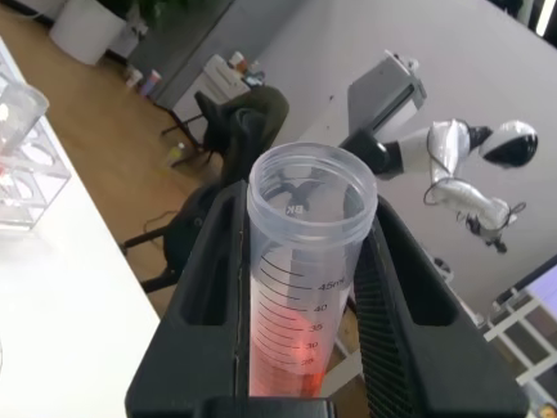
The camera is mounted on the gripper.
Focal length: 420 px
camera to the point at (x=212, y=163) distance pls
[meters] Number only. 3.253
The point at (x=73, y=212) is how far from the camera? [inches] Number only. 17.4
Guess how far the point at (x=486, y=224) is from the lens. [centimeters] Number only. 137.6
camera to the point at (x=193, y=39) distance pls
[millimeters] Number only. 3117
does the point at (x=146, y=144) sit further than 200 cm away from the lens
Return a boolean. True
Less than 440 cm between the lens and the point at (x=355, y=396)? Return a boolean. True
